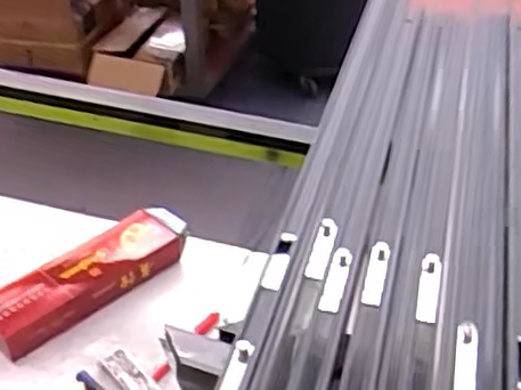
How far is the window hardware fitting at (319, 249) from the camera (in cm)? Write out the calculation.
Edges: (331, 218), (312, 280)
Real size ≈ 6.5 cm
Size in pixels = √((331 - 312)² + (280 - 218)²) = 65 px
Focal length ≈ 740 px
Depth = focal length × real size / size in pixels = 740 × 6.5 / 65 = 74.0 cm
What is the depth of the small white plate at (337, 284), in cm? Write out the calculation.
Edges: (345, 248), (327, 313)
Real size ≈ 6.5 cm
Size in pixels = √((345 - 327)² + (313 - 248)²) = 67 px
Depth = focal length × real size / size in pixels = 740 × 6.5 / 67 = 71.8 cm
